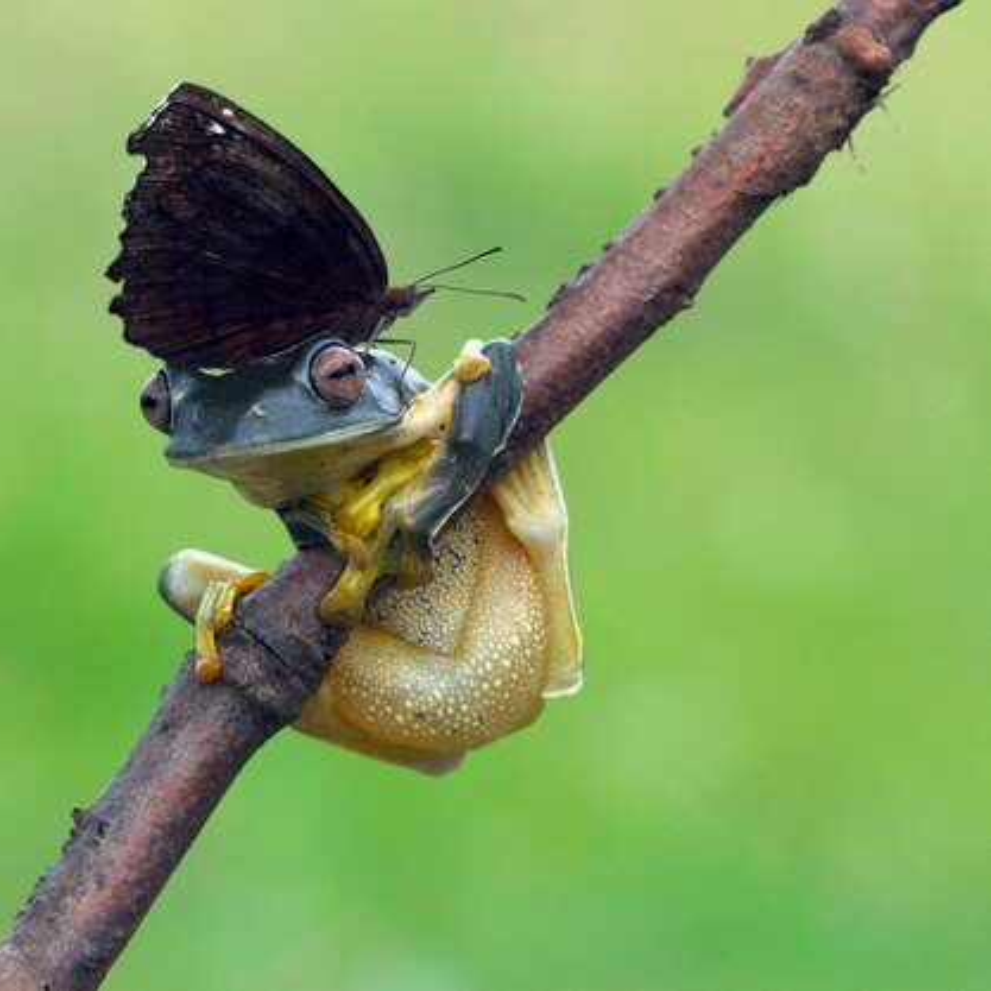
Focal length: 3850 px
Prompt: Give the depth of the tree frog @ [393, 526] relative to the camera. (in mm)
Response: The tree frog @ [393, 526] sits about 393 millimeters away.

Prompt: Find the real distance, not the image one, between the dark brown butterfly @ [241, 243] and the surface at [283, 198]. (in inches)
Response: About 0.3 inches.

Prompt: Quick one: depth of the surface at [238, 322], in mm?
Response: Estimated at 388 millimeters.

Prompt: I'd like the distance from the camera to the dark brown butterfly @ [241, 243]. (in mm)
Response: The camera is 384 millimeters from the dark brown butterfly @ [241, 243].

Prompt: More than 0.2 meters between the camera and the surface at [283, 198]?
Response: yes

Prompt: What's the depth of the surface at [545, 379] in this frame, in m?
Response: It's about 0.394 meters away.

